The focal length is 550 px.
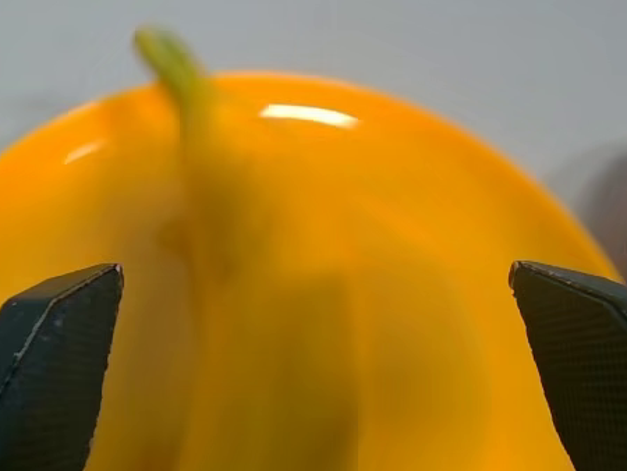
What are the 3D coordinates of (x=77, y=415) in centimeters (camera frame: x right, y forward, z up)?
(-3.4, 7.5, -2.6)

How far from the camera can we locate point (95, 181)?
0.17 m

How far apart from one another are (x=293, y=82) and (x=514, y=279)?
0.12 meters

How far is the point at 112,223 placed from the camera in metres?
0.17

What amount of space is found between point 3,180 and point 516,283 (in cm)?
14.5

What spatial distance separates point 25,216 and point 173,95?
0.07 m

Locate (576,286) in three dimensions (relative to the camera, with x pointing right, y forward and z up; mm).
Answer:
(40, 88, -8)

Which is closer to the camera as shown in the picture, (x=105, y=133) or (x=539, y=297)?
(x=539, y=297)

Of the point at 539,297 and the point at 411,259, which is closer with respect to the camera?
the point at 539,297

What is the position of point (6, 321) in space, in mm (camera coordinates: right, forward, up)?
(-40, 67, -11)

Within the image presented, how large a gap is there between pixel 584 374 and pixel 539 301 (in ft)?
0.06

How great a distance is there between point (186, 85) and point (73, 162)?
4.7cm

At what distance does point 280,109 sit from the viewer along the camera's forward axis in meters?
0.20

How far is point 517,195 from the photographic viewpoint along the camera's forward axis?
19.5 centimetres

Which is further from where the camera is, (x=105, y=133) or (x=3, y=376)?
(x=105, y=133)

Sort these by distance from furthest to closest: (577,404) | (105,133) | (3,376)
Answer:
(105,133)
(577,404)
(3,376)

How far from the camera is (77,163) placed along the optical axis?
0.17 m

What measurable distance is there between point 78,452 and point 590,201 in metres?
0.20

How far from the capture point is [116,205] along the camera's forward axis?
17.2 centimetres

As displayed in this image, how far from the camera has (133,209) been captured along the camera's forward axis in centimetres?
17.3

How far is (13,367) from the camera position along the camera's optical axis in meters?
0.06

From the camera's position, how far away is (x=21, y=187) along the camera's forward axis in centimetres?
16.0

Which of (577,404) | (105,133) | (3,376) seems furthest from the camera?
(105,133)
